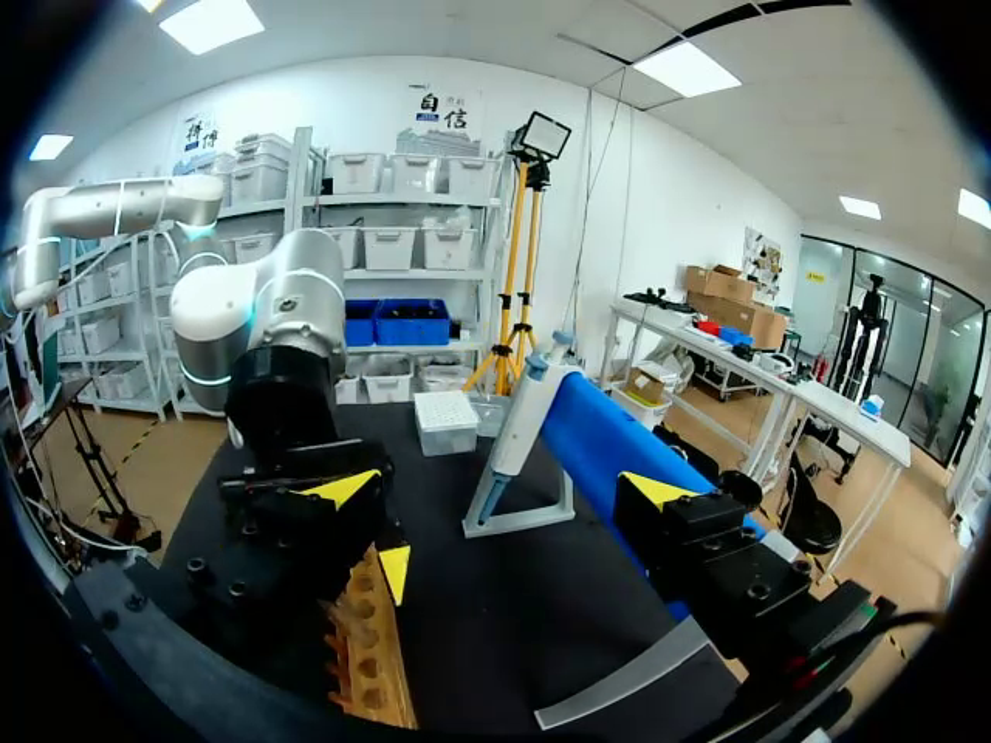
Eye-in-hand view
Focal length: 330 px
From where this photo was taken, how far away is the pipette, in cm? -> 29.2
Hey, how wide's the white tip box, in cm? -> 11.1
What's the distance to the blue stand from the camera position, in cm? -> 43.7
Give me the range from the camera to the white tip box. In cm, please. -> 56.1
